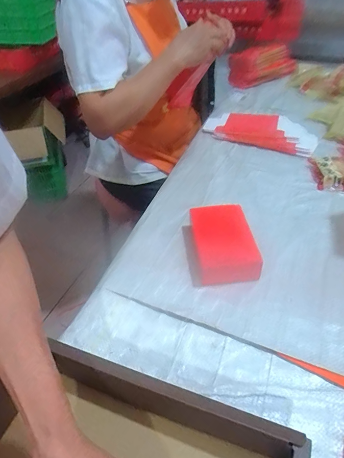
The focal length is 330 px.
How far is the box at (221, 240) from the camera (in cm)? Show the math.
Edge pixels: (225, 204), (225, 283)
Actual span ≈ 14.2 cm
Apparent span = 283 - 204 = 79 px
Distance = focal length × actual span / apparent span = 330 × 14.2 / 79 = 59.3 cm
